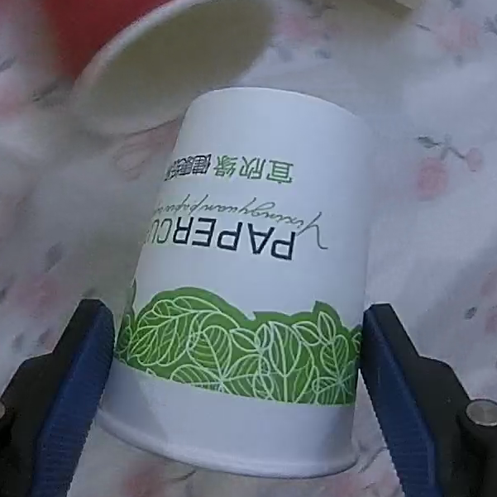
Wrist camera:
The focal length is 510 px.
1. Looking from the camera, on which side of the green-leaf paper cup at [237, 345] would you find the red cup at [155, 20], left or right?
A) left
B) right
A
2. If a divider is placed between the red cup at [155, 20] and the green-leaf paper cup at [237, 345], on which side of it in the image does the red cup at [155, 20] end up, left or right?
A) left
B) right
A
